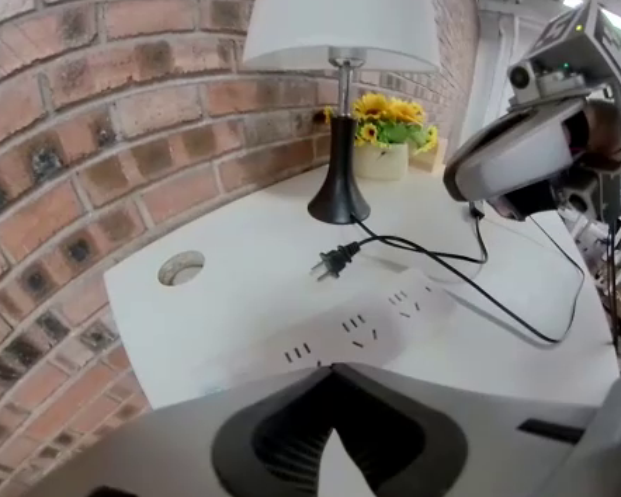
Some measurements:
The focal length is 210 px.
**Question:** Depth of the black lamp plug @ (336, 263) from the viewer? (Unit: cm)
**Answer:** Approximately 20 cm.

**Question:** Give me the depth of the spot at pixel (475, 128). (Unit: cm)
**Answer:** Approximately 232 cm.

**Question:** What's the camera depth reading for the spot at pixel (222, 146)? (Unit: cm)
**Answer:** Approximately 30 cm.

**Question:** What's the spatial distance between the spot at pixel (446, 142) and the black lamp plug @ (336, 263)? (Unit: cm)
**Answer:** Approximately 56 cm.

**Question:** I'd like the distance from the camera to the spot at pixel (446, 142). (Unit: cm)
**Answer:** Approximately 50 cm.

